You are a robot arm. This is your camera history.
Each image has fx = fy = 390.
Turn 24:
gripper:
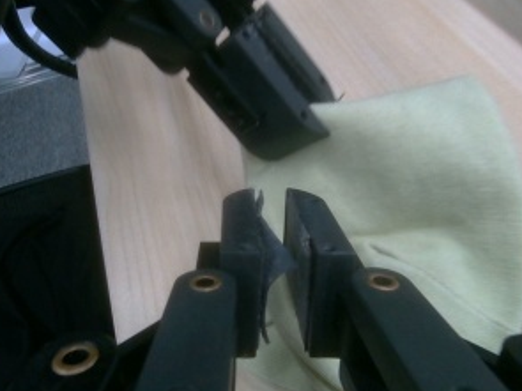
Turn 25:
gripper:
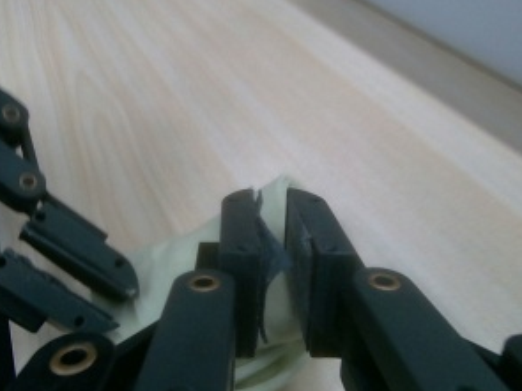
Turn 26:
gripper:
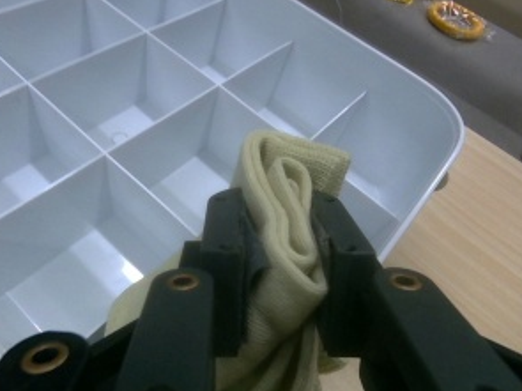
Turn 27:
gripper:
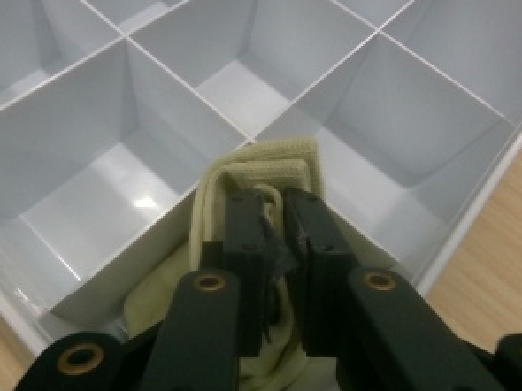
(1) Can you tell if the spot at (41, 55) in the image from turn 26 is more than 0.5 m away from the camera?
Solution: no
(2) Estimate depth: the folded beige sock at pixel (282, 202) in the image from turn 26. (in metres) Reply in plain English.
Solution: From where the picture was taken, the folded beige sock at pixel (282, 202) in the image from turn 26 is about 0.096 m away.
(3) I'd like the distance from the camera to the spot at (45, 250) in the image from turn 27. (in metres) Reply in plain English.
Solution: The spot at (45, 250) in the image from turn 27 sits 0.151 m from the camera.
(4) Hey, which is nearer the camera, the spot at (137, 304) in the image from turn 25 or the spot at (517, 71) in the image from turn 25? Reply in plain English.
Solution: Of the two, the spot at (137, 304) in the image from turn 25 and the spot at (517, 71) in the image from turn 25, the one nearest the camera is the spot at (137, 304) in the image from turn 25.
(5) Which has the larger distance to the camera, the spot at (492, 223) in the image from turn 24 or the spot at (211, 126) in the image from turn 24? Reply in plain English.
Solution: Of the spot at (492, 223) in the image from turn 24 and the spot at (211, 126) in the image from turn 24, the more distant from the viewpoint is the spot at (211, 126) in the image from turn 24.
